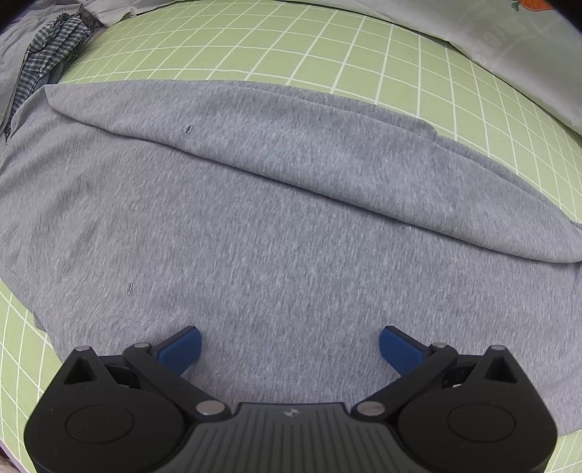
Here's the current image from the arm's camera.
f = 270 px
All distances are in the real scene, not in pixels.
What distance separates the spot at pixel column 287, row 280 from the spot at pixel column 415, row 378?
8.7cm

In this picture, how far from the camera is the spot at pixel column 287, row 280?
14.4cm

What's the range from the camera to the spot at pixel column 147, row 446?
4.2cm

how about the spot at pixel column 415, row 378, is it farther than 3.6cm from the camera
Yes

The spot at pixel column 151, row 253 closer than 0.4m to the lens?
Yes

